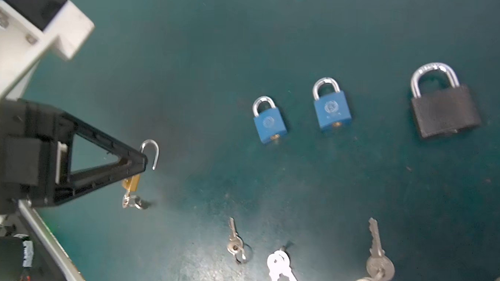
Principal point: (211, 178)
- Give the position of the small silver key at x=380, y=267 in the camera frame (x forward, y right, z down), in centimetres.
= 17.3, 10.6, 6.0
